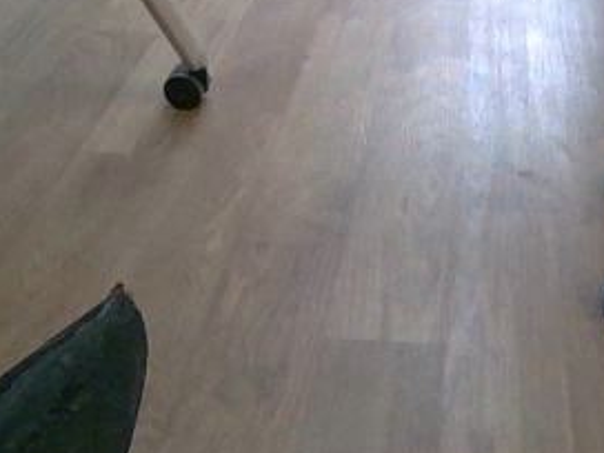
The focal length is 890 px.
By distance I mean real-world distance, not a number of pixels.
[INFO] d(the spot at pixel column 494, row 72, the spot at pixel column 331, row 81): 212 mm
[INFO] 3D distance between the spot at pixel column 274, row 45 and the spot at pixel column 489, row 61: 297 mm
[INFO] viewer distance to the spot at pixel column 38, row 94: 1144 mm
